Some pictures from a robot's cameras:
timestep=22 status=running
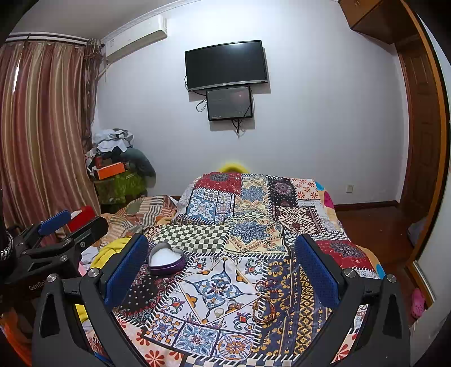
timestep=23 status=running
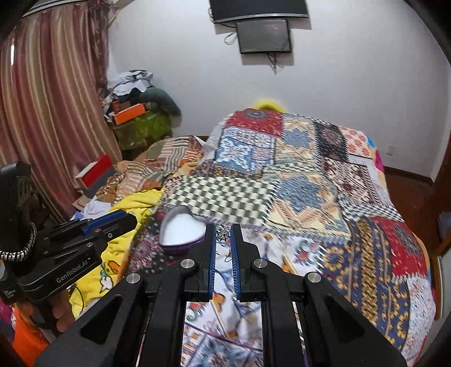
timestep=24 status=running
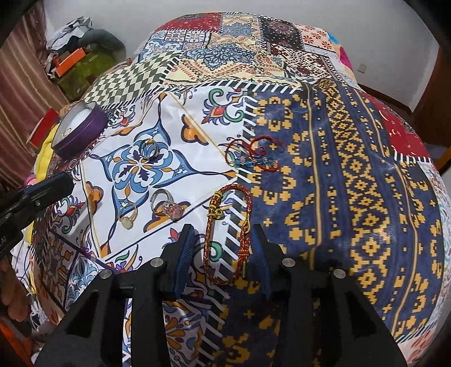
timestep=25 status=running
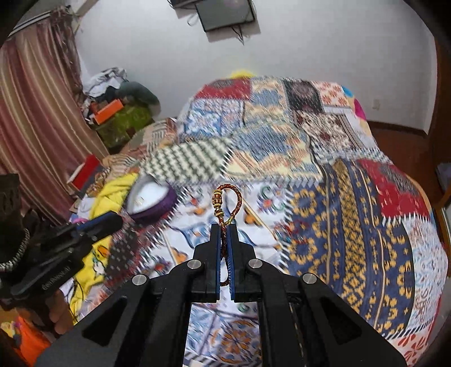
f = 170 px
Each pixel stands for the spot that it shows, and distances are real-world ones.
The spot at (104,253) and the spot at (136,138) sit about 899 mm from each other.
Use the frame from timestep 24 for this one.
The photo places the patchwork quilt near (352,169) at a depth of 104 mm.
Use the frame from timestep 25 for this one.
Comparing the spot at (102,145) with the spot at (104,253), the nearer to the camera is the spot at (104,253).
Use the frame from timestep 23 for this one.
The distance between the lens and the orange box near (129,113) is 1251 mm.
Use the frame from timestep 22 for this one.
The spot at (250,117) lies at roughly 1396 mm from the camera.
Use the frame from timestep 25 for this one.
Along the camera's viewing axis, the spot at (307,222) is 226 mm out.
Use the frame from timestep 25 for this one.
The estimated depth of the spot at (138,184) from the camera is 349 mm.
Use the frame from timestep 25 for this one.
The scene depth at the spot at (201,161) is 348 mm.
